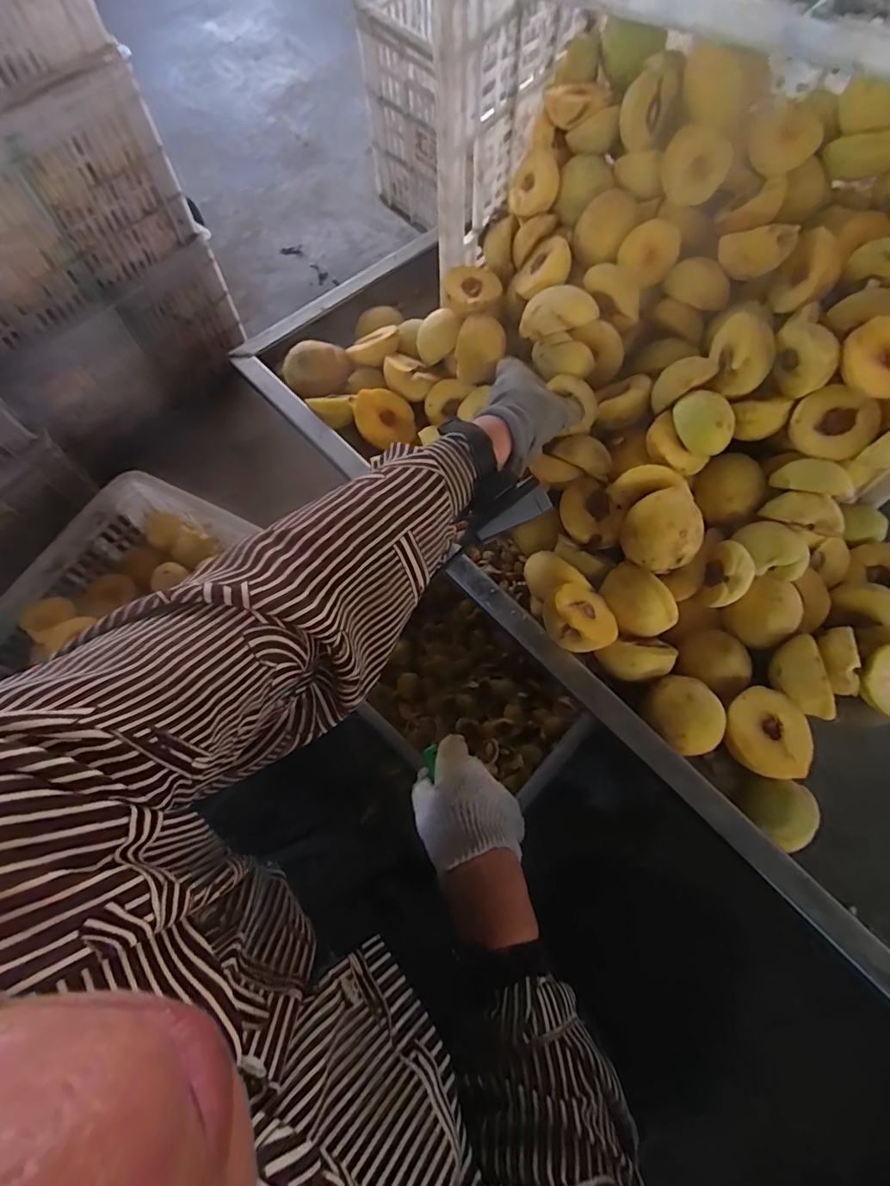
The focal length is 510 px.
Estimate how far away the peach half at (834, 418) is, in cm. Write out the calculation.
Opposite edges: (787, 423), (881, 423)
True span ≈ 8.7 cm
Span in the image = 881 - 787 = 94 px
Depth = focal length × true span / span in the image = 510 × 8.7 / 94 = 47.2 cm
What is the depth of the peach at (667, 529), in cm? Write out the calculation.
Opposite edges: (662, 489), (662, 574)
True span ≈ 8.0 cm
Span in the image = 574 - 489 = 85 px
Depth = focal length × true span / span in the image = 510 × 8.0 / 85 = 48.0 cm
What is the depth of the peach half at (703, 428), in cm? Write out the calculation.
Opposite edges: (704, 390), (704, 458)
True span ≈ 6.4 cm
Span in the image = 458 - 390 = 68 px
Depth = focal length × true span / span in the image = 510 × 6.4 / 68 = 48.0 cm
